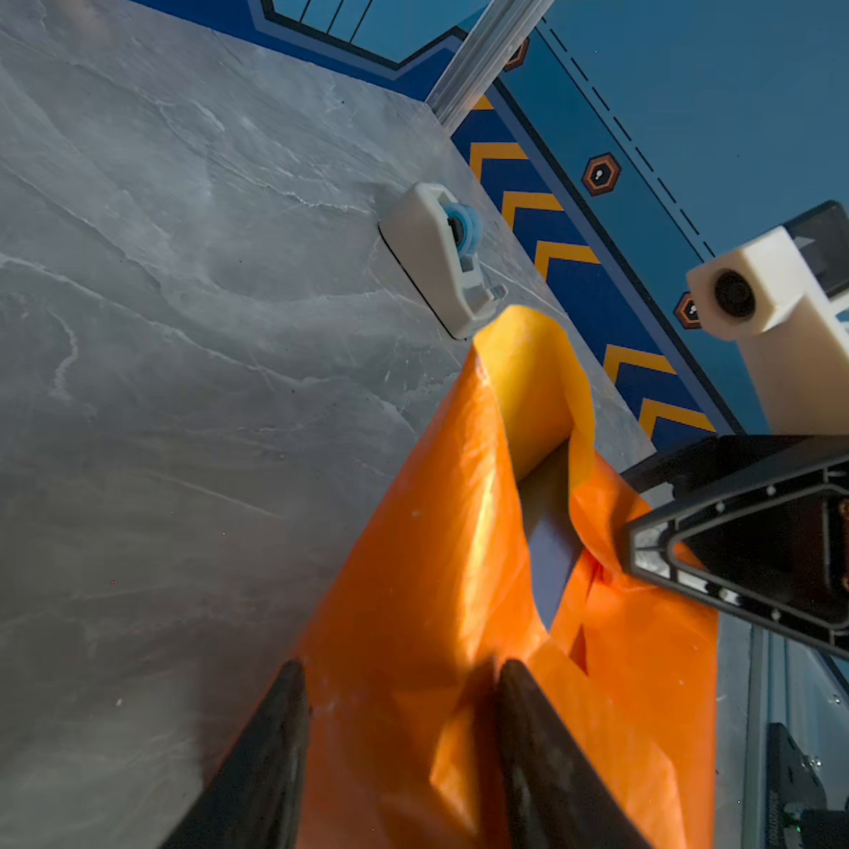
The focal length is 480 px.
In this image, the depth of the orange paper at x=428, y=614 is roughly 8.5 cm.
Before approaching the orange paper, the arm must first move 0.5 cm to the right and 2.0 cm up.
